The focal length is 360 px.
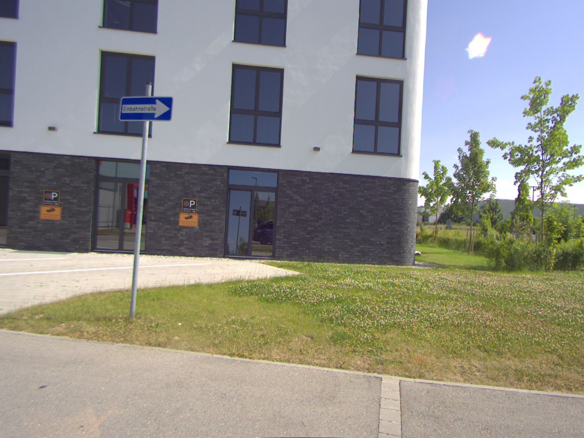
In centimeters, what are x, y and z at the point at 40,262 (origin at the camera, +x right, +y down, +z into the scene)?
(-574, 95, 844)

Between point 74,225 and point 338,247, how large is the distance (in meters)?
8.36

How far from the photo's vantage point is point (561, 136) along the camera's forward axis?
13.3m

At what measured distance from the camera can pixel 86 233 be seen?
11490mm

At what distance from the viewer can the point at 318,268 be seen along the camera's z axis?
9.40 m

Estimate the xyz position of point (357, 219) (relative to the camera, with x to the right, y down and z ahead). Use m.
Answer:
(2.23, 0.03, 12.04)

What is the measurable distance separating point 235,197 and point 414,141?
6.44 metres

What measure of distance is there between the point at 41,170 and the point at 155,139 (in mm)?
3485

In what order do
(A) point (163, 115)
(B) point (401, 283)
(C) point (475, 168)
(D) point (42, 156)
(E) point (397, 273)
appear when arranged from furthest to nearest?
(C) point (475, 168) → (D) point (42, 156) → (E) point (397, 273) → (B) point (401, 283) → (A) point (163, 115)

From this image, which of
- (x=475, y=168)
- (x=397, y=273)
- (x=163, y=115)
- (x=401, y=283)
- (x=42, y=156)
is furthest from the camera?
(x=475, y=168)

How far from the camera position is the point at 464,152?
788 inches

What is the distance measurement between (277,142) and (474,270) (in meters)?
7.13

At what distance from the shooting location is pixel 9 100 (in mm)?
11287

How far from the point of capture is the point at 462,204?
64.7 feet

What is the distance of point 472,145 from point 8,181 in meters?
20.8

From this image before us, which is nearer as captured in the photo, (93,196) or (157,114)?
(157,114)

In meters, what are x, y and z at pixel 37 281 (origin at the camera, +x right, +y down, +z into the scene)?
(-4.39, 1.04, 6.37)

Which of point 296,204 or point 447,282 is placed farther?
point 296,204

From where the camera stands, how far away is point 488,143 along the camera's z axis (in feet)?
46.6

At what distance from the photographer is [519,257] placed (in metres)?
11.7

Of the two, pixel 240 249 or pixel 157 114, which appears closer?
pixel 157 114

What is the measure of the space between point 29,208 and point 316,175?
891 cm

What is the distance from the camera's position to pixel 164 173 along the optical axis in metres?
11.6
